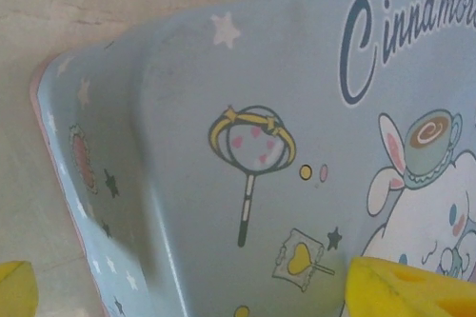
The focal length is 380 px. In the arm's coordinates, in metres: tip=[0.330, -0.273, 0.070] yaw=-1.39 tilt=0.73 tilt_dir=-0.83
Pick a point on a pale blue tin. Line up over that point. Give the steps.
Pale blue tin: pixel (201, 70)
Where the gripper would land: (189, 279)
Offset right in the picture ≈ -0.014 m, after correcting for the viewing angle (in raw pixels, the point is right of the landing spot)
Offset up in the picture ≈ 0.049 m
Picture right, in the arm's axes = (cos(yaw), sin(yaw)) = (cos(-1.39), sin(-1.39)) = (0.180, -0.984)
Picture up, in the arm's axes = (-sin(yaw), cos(yaw)) = (0.984, 0.180)
Move = offset right × picture right + offset up × picture up = -0.014 × (0.180, -0.984) + 0.049 × (0.984, 0.180) = (0.046, 0.023) m
Goal = tip + move = (0.330, -0.273) + (0.046, 0.023) = (0.376, -0.250) m
Distance to move = √(0.046² + 0.023²) = 0.051 m
Lined up before moving (within 0.02 m)? 0.051 ≥ 0.02, so no
